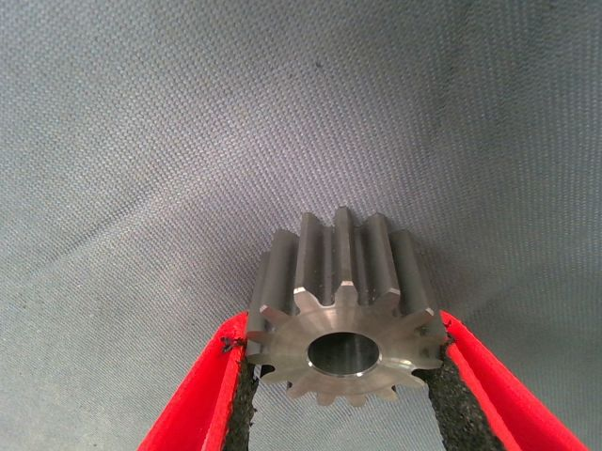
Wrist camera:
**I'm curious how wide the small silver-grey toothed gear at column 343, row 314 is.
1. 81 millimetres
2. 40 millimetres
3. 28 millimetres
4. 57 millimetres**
2.

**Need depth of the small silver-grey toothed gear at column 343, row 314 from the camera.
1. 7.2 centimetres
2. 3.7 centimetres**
1.

